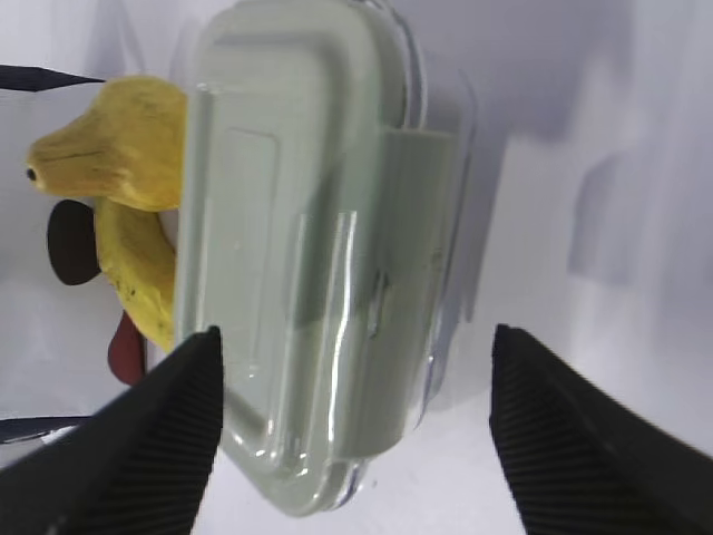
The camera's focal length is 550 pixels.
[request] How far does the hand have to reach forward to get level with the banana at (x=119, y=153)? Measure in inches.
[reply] 6.2 inches
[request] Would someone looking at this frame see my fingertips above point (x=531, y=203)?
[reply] no
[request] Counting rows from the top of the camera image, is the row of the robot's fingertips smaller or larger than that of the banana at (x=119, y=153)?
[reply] larger
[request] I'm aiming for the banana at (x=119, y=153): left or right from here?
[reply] left
